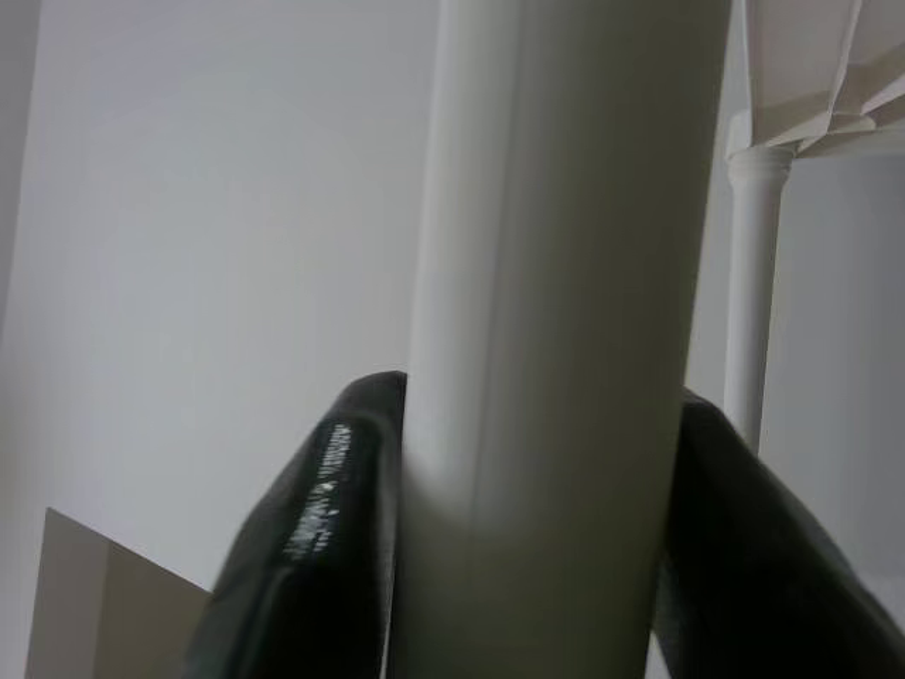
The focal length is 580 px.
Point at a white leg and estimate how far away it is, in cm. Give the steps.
Pixel: (576, 105)
Endpoints: (414, 325), (685, 350)
Size in the image = sqrt((685 - 414)^2 + (350 - 325)^2) = 272 px
Physical size: about 2.9 cm
Depth = focal length * physical size / size in the image = 580 * 2.9 / 272 = 6.2 cm
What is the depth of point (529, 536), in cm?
6.1
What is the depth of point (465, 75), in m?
0.061
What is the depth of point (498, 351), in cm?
6.1
